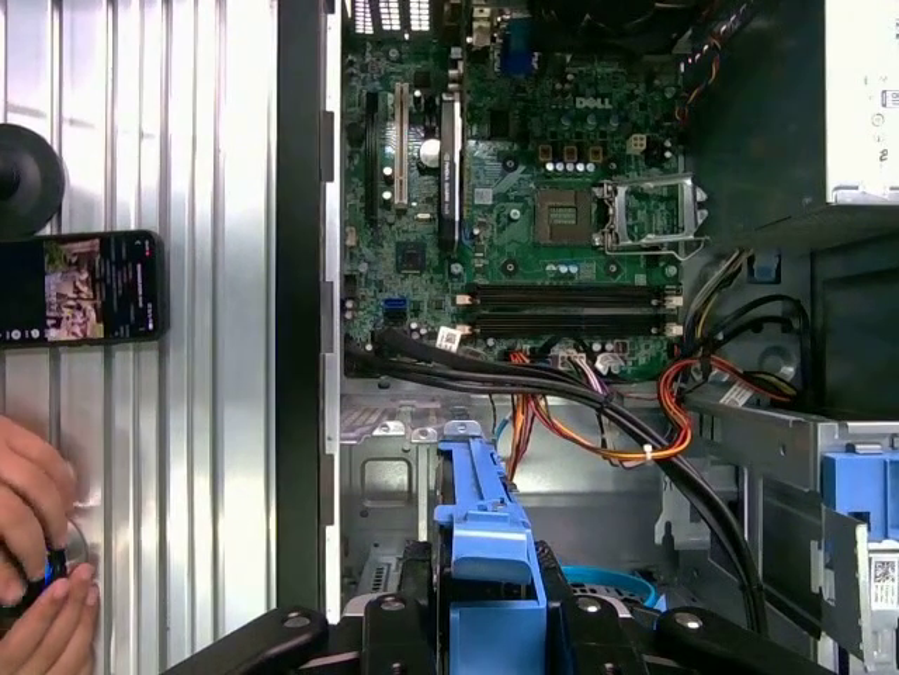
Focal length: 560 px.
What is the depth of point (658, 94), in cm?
40.4
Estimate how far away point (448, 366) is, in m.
0.329
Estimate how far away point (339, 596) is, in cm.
24.8
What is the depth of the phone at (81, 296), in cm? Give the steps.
Actual size ≈ 7.7 cm
Opposite edges: (79, 236), (84, 344)
Apparent size = √((84 - 79)² + (344 - 236)²) = 108 px
Depth = focal length · actual size / apparent size = 560 · 7.7 / 108 = 39.9 cm
